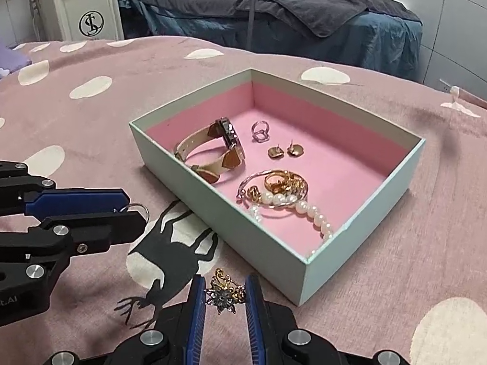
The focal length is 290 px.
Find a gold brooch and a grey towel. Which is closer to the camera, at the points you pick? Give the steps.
Gold brooch: at (224, 291), depth ~ 12.0 cm
Grey towel: at (314, 4), depth ~ 66.0 cm
Depths: 12.0 < 66.0
Answer: gold brooch
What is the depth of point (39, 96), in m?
0.40
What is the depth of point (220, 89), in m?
0.29
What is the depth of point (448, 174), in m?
0.22
